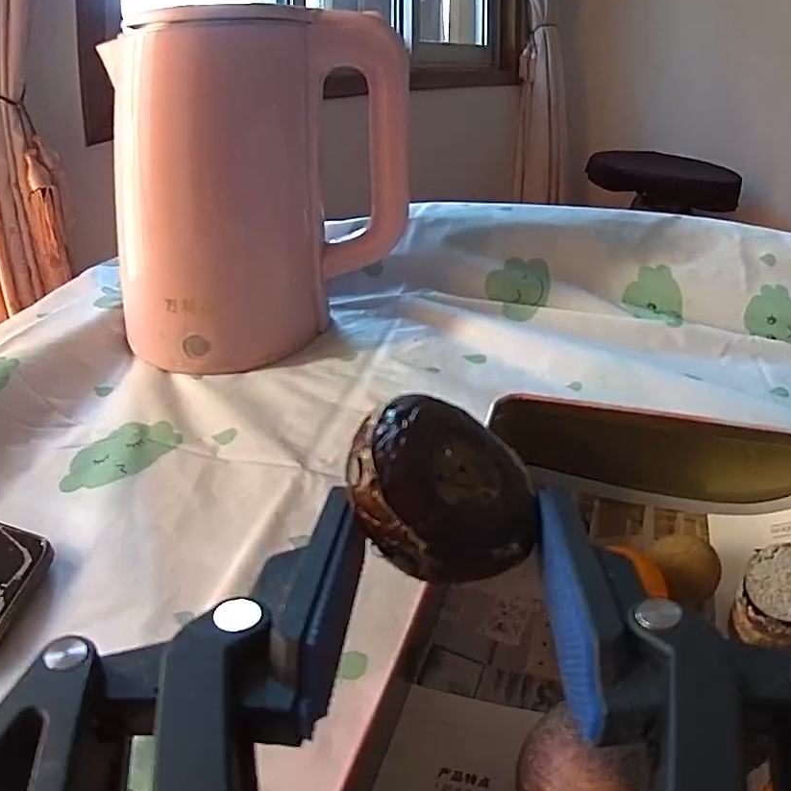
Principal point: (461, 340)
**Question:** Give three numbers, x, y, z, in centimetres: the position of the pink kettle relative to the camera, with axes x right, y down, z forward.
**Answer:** -11.7, -8.7, 30.2

